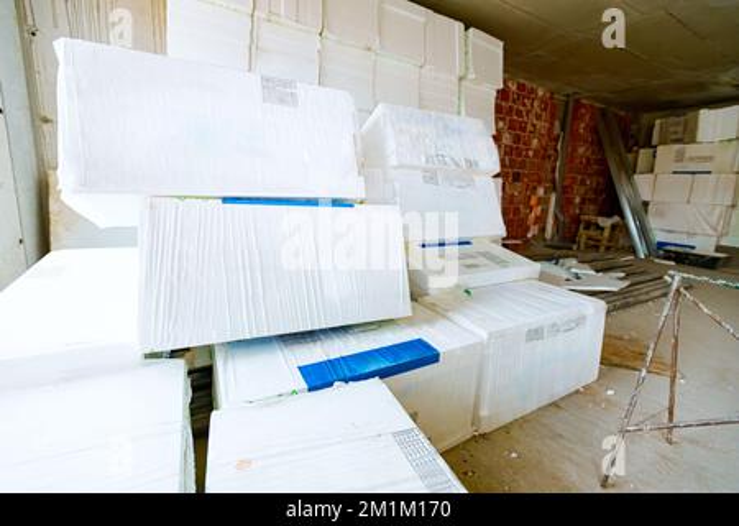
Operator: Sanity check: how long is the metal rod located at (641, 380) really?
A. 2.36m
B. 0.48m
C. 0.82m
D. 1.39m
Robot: C
